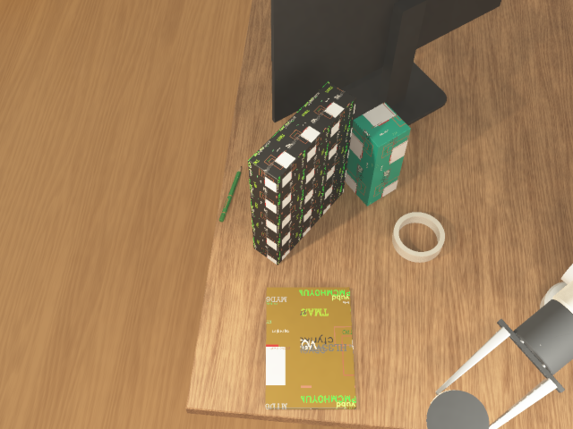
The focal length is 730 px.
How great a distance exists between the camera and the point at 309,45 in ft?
4.072

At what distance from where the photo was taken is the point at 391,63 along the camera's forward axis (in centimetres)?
139.8

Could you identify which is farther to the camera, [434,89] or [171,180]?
[171,180]

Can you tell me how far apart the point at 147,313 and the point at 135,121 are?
0.729m

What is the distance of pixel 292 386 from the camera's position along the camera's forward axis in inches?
47.50

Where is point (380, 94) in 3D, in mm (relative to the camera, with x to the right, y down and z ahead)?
(192, -245, 1491)

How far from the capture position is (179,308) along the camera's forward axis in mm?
2168

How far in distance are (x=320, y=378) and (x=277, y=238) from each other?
0.245 m

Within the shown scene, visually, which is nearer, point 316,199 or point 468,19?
point 316,199

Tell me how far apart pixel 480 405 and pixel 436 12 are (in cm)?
89.8

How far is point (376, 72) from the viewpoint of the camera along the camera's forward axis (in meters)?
1.566

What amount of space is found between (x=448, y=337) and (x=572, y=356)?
0.468 m

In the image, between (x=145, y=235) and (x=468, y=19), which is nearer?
(x=468, y=19)

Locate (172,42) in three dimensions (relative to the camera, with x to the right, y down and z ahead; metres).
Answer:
(-0.426, -0.643, 2.728)

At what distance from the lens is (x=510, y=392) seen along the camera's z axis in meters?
1.214

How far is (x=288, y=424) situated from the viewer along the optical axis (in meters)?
1.992

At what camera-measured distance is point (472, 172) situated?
1.445 meters
